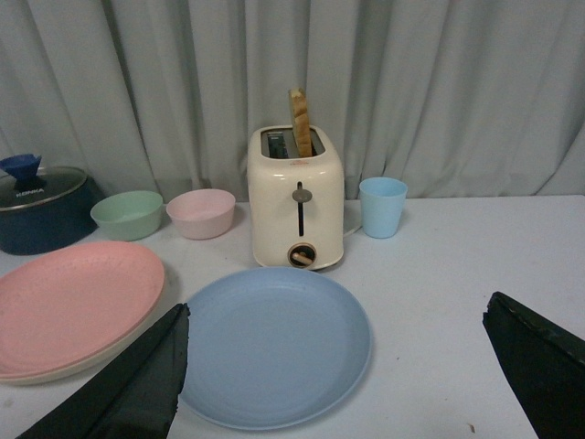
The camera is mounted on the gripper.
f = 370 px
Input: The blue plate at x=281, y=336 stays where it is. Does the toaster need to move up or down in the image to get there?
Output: down
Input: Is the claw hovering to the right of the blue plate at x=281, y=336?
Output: yep
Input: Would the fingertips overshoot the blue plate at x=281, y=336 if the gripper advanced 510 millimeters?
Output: yep
